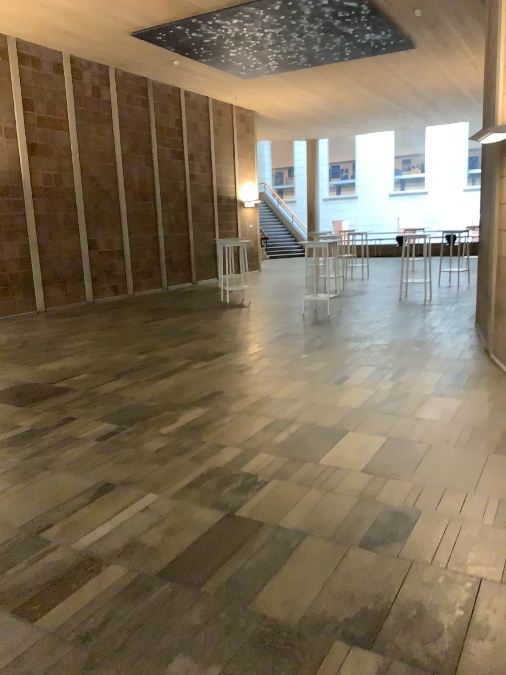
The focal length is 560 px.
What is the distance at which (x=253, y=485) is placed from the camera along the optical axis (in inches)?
128

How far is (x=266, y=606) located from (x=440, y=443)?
197 cm

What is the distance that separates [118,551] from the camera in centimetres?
262

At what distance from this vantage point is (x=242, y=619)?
214 cm

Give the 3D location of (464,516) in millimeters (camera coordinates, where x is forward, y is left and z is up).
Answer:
(2820, -1058, -913)

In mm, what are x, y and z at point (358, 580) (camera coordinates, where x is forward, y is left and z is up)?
(2359, -440, -1031)

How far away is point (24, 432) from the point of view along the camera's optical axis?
13.6 feet

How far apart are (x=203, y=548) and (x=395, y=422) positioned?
2.04 metres

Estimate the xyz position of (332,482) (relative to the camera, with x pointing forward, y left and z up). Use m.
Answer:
(3.24, -0.45, -0.85)

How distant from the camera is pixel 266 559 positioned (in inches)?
99.6

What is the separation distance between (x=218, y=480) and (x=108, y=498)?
2.10 feet

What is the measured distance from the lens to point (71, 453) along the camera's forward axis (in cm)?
376

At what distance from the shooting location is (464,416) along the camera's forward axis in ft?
13.8

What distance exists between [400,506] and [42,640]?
1802 millimetres

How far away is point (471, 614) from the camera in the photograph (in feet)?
6.99

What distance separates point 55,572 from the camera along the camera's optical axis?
2.48m

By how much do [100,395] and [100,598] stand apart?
278 centimetres
